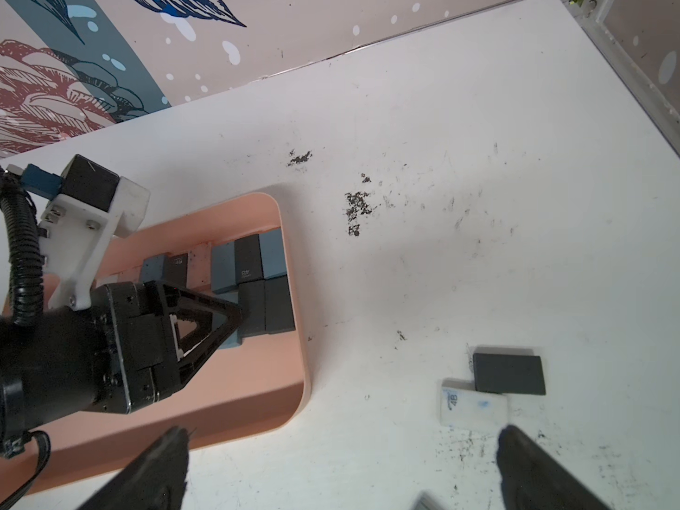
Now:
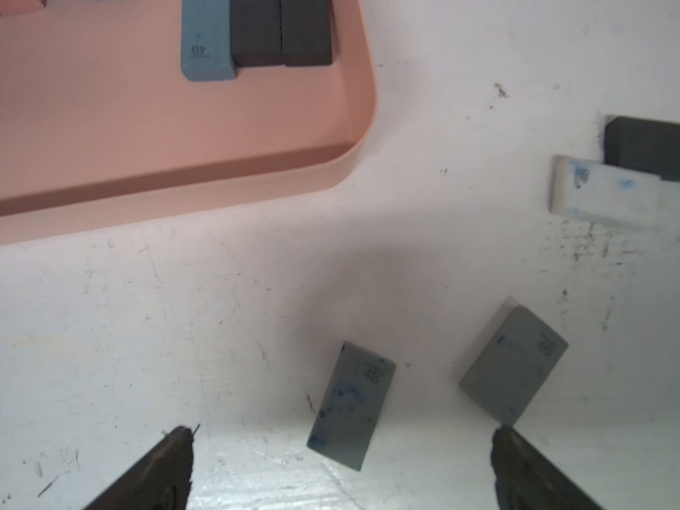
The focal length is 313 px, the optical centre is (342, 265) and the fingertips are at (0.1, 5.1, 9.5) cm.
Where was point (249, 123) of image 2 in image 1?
[248, 373]
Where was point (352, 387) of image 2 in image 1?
out of view
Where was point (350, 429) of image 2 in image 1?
out of view
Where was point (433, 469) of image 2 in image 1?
out of view
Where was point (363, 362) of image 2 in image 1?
out of view
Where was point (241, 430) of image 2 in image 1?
out of view
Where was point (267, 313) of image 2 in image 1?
out of view
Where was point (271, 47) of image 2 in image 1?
[259, 328]
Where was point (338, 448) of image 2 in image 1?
out of view
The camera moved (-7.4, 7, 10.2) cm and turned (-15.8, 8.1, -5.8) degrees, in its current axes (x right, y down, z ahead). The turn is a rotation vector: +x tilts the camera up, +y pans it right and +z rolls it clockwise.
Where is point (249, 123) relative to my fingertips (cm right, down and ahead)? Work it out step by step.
Match in image 1: (248, 373)
Lens distortion: small, but non-square pixels can throw off triangulation
Estimated depth: about 16.0 cm
Right of the camera: about -4.8 cm
Down from the camera: about -6.8 cm
From the fingertips = (right, down, depth) - fingertips = (-4.8, -6.8, 16.0) - (0.1, 5.1, 9.5) = (-4.9, -11.9, 6.5) cm
If I closed now, would that point be between the fingertips? no
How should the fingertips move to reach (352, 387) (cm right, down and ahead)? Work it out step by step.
Match in image 1: out of view, so can't triangulate
Estimated depth: about 13.7 cm
Right of the camera: about 0.4 cm
Down from the camera: about 5.0 cm
From the fingertips = (right, down, depth) - fingertips = (0.4, 5.0, 13.7) - (0.1, 5.1, 9.5) = (0.3, -0.1, 4.2) cm
If I closed now, would that point be between the fingertips? no
